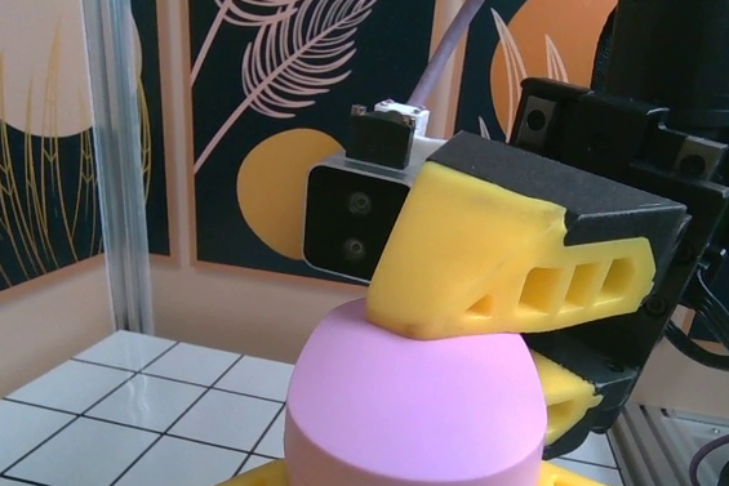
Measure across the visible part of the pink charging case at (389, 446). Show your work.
Real span ≈ 3.5 cm
Opposite edges: (287, 424), (537, 480)
Span in pixels = √((537 - 287)² + (480 - 424)²) = 256 px
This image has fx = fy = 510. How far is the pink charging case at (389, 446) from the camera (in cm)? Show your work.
Depth = focal length · real span / span in pixels = 510 · 3.5 / 256 = 7.0 cm
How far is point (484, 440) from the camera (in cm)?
6.7
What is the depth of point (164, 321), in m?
0.80
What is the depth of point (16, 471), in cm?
47.3
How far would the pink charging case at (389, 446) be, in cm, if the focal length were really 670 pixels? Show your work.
Depth = focal length · real span / span in pixels = 670 · 3.5 / 256 = 9.2 cm
